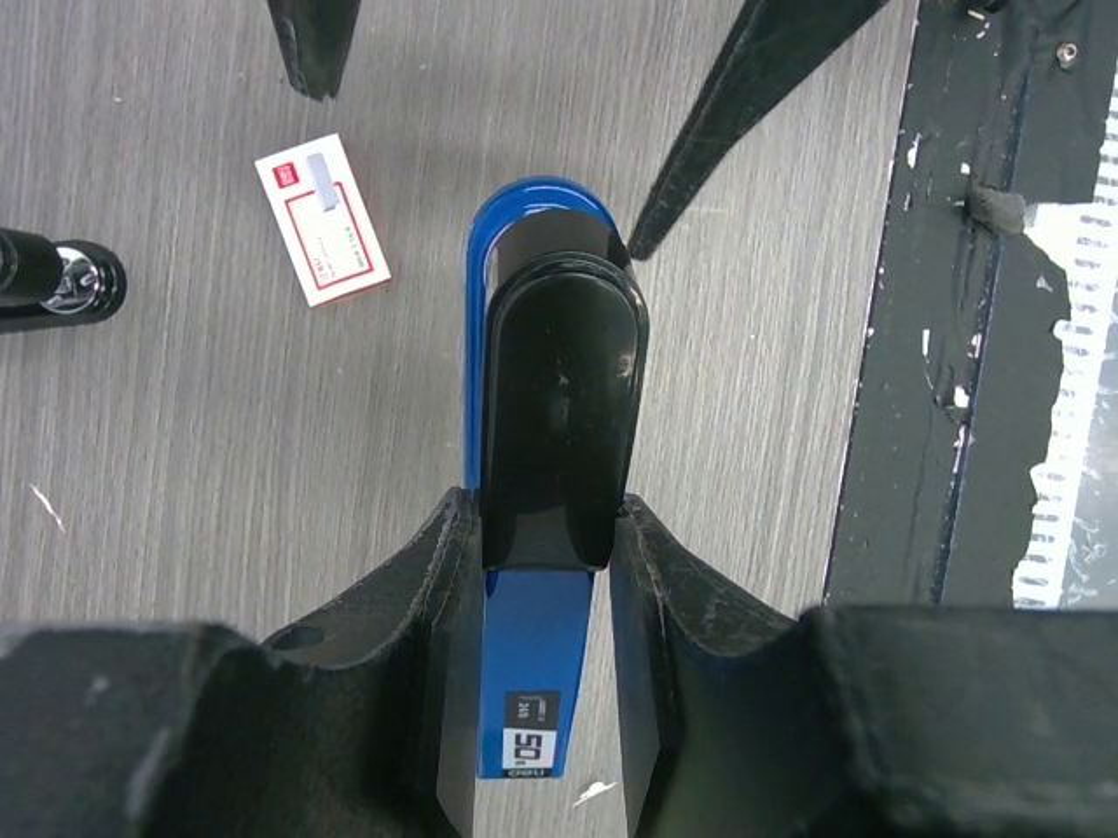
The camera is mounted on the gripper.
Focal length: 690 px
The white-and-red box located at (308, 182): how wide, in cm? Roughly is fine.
4cm
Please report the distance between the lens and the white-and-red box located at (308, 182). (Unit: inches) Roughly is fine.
12in
